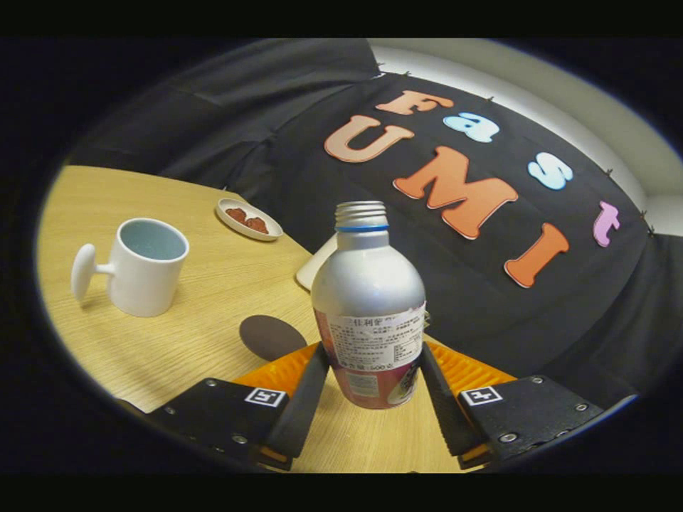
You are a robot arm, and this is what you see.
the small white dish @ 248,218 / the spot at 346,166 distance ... 50 centimetres.
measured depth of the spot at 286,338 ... 33 centimetres.
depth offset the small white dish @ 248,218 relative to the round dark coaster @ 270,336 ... 31 centimetres.
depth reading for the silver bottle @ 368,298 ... 10 centimetres.
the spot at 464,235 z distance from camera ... 76 centimetres.
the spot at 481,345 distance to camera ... 75 centimetres.
